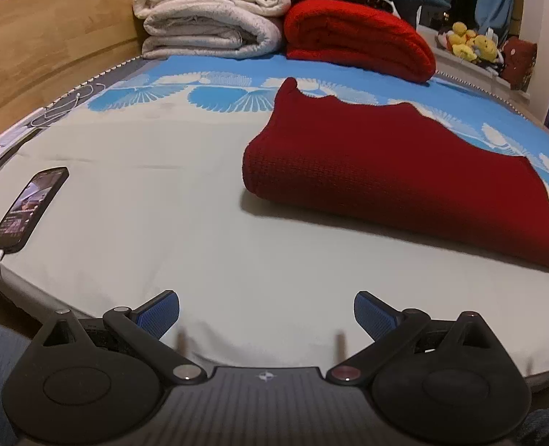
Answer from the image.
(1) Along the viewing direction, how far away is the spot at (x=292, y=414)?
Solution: 46 mm
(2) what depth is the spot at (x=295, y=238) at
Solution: 247 mm
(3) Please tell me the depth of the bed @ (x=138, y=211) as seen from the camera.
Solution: 262 mm
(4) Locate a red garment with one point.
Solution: (x=385, y=167)
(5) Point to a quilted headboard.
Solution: not visible
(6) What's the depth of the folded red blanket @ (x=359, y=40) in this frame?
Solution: 743 mm
